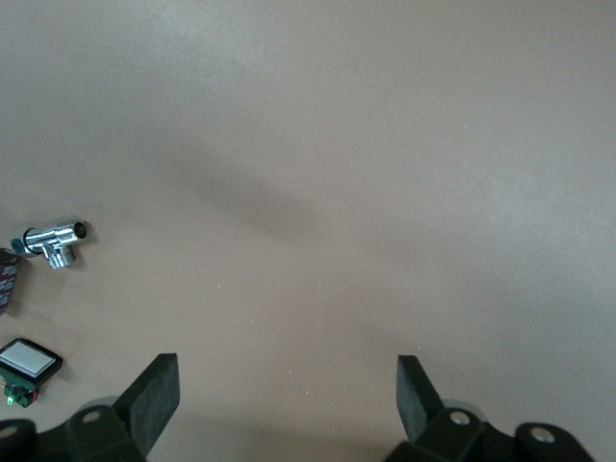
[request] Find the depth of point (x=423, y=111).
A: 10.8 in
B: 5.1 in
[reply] A
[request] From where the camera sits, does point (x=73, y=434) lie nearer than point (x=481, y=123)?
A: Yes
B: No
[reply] A
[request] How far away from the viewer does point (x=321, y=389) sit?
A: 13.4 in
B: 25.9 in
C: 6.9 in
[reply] A
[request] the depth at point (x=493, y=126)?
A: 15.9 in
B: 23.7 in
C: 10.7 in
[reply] C
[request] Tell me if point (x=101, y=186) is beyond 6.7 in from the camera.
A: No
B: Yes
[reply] B
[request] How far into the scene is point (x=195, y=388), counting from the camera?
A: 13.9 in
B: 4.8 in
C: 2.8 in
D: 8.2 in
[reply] A
